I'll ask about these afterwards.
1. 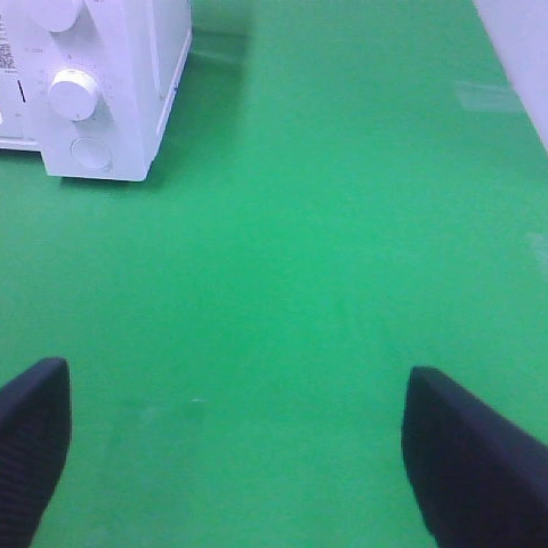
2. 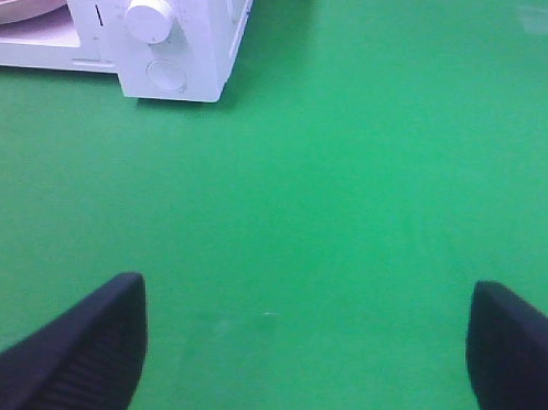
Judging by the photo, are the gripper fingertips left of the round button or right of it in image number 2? Right.
